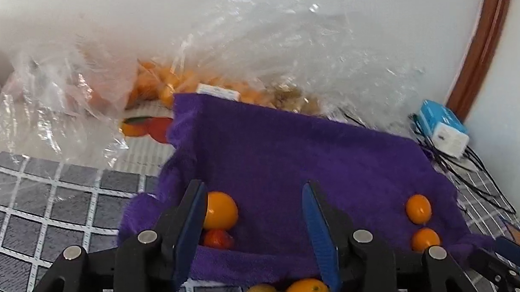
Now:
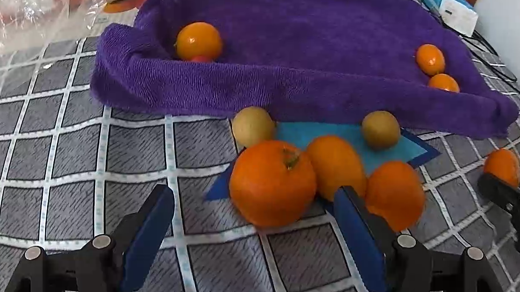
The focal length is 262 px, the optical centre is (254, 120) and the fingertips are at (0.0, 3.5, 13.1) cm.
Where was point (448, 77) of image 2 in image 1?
[431, 232]
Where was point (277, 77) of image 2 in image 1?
[285, 264]
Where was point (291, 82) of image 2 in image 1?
[296, 267]
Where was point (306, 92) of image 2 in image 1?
[308, 271]
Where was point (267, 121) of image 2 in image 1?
out of view
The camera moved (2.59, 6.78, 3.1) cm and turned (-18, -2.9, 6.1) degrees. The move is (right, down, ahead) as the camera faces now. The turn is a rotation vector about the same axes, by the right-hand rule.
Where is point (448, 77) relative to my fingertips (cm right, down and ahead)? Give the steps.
In image 1: (431, 232)
Lens distortion: too large to triangulate
Estimated depth: about 18.9 cm
Right of the camera: about 17.7 cm
Down from the camera: about -3.9 cm
Offset = (right, down, depth) - fingertips = (17.7, -3.9, 18.9) - (0.0, 3.5, 13.1) = (17.7, -7.4, 5.8) cm
Between the fingers? no
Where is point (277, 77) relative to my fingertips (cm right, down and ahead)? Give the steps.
In image 1: (285, 264)
Lens distortion: too large to triangulate
Estimated depth: about 14.9 cm
Right of the camera = (x - centre x) * depth / focal length = (277 - 254) * 14.9 / 262 = 1.3 cm
Down from the camera = (y - centre y) * depth / focal length = (77 - 120) * 14.9 / 262 = -2.4 cm
Offset = (right, down, depth) - fingertips = (1.3, -2.4, 14.9) - (0.0, 3.5, 13.1) = (1.3, -5.9, 1.8) cm
Between the fingers? no
